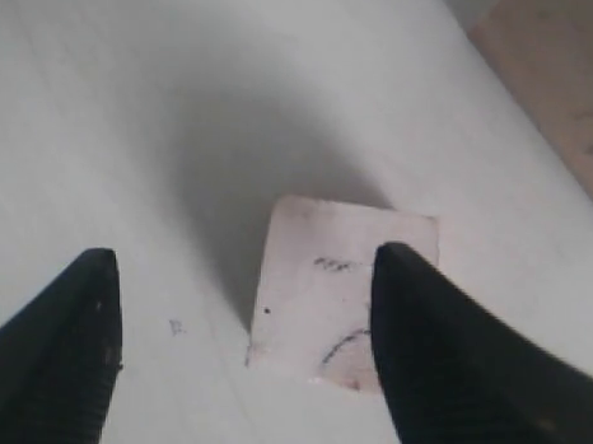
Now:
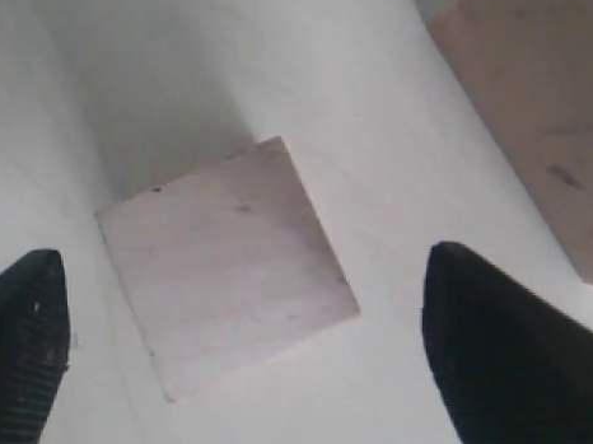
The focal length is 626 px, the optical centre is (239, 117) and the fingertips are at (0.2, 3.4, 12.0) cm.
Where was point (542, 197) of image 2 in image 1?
[585, 178]
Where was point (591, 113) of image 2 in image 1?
out of view
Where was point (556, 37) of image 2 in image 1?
[575, 32]
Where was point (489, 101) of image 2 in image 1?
[528, 94]
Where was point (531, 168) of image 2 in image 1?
[571, 151]
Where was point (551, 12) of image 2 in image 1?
[567, 11]
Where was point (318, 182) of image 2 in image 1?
[390, 177]
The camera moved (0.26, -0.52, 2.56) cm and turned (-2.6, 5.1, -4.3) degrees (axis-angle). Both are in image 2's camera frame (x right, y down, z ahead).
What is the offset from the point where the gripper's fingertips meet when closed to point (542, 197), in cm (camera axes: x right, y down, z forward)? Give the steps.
In image 1: (585, 178)
Lens distortion: small
With the camera's turn undone = (585, 178) rotated by (2.6, -5.1, 4.3) degrees = (510, 170)
Shift in x = 510 − 542 = -32 px
Pixels from centre = 510 − 239 = 271 px
Depth = (focal length × move right − pixels from centre × move ahead) / shift = (626 × 0.26 − 271 × 2.56) / (-32) = (162.76 − 693.76) / (-32) = -531 / (-32) = 16.6 cm
Right of the camera = (x − centre x) × depth / focal length = (542 − 239) × 16.6 / 626 = 8.0 cm
Down from the camera = (y − centre y) × depth / focal length = (197 − 117) × 16.6 / 626 = 2.1 cm
From the fingertips = (right, down, depth) − fingertips = (8.0, 2.1, 16.6) − (0.2, 3.4, 12.0) = (7.8, -1.3, 4.6) cm
Would the fingertips close on that exact spot? no
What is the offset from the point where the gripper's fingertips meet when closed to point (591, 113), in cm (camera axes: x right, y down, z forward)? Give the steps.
In image 1: out of view, so can't triangulate
Estimated depth ≈ 12.5 cm
Right of the camera = (x − centre x) × depth / focal length = (591 − 239) × 12.5 / 626 = 7.0 cm
Down from the camera = (y − centre y) × depth / focal length = (113 − 117) × 12.5 / 626 = -0.1 cm
From the fingertips = (right, down, depth) − fingertips = (7.0, -0.1, 12.5) − (0.2, 3.4, 12.0) = (6.8, -3.5, 0.5) cm
Would the fingertips close on that exact spot? no
